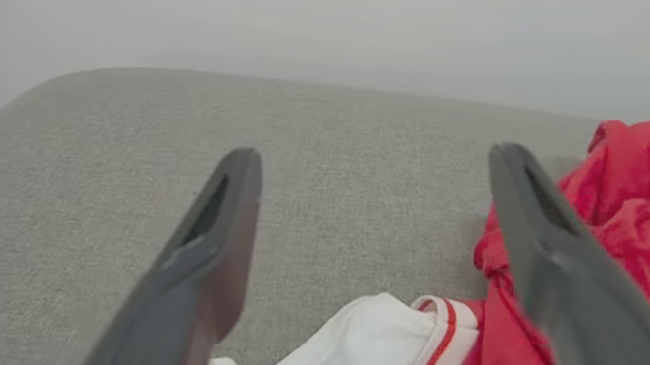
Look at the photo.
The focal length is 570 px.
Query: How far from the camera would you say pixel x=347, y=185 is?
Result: 0.364 metres.
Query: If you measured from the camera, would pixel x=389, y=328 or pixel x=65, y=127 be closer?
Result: Pixel x=389, y=328.
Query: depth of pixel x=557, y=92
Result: 0.607 metres.
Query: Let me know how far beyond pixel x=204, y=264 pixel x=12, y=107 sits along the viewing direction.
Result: 0.390 metres.
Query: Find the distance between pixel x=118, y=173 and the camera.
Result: 0.386 metres.
